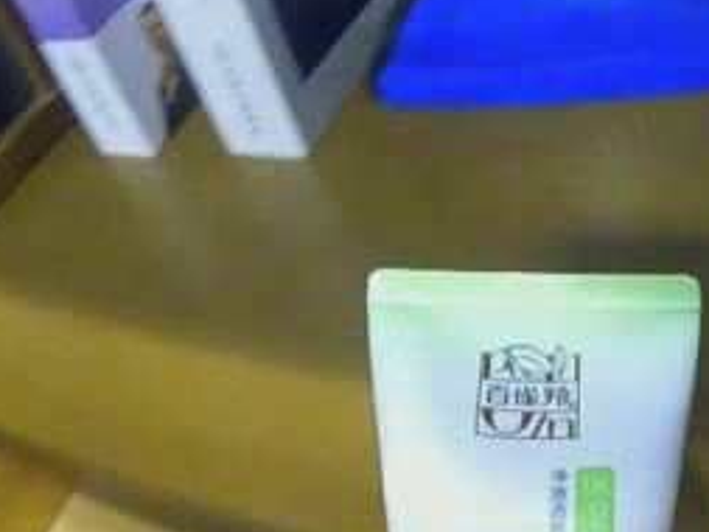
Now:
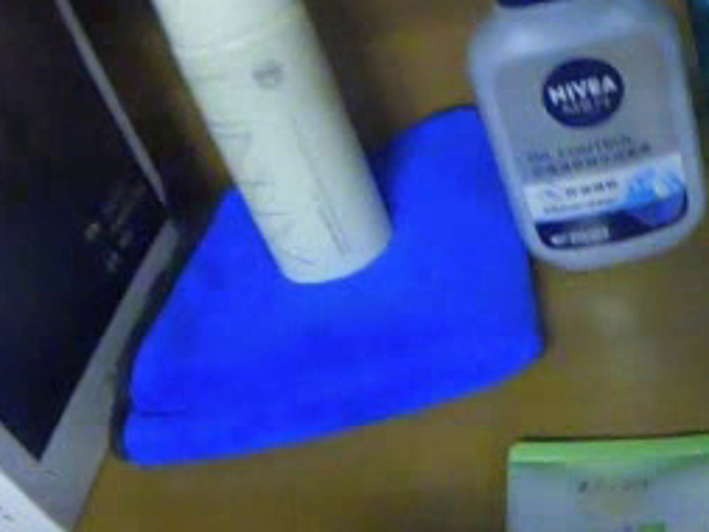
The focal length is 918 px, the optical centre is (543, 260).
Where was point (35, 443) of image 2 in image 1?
[305, 66]
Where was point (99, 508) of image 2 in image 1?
[338, 135]
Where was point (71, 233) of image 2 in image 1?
out of view
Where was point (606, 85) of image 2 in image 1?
out of view
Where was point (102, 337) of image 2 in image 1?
out of view
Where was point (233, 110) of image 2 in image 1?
out of view
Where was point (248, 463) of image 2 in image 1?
[479, 122]
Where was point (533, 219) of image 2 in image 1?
out of view
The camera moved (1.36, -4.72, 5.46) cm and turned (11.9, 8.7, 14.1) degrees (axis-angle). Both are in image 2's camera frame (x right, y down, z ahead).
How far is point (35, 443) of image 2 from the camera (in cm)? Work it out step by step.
In image 1: (305, 66)
Lens distortion: too large to triangulate
Depth ≈ 24.1 cm
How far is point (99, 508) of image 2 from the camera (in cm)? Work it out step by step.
In image 1: (338, 135)
Lens distortion: too large to triangulate
Depth ≈ 25.5 cm
